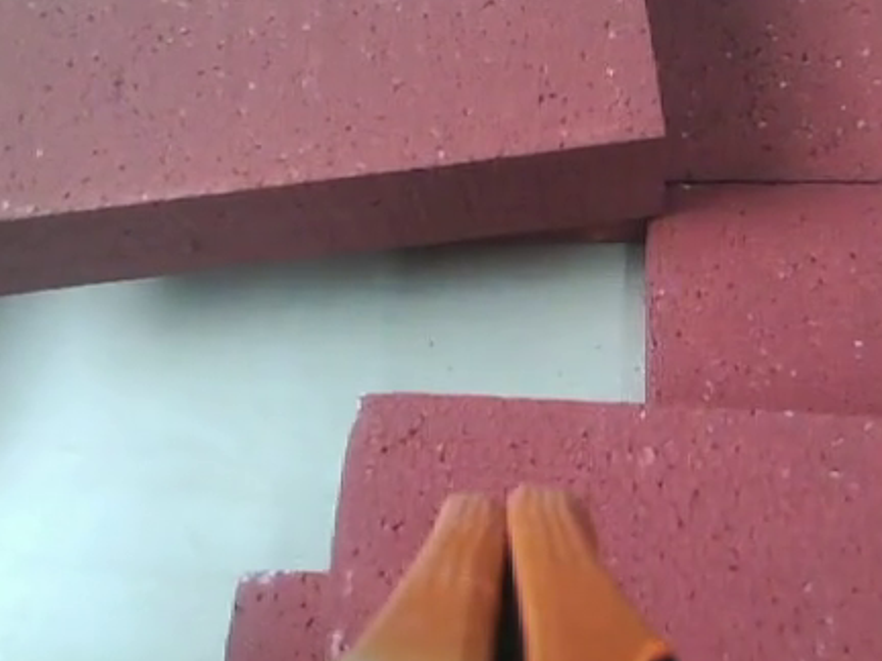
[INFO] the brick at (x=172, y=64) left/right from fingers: left by 0.09 m
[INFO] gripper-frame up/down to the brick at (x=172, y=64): up by 0.04 m
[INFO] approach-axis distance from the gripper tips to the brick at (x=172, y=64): 0.18 m
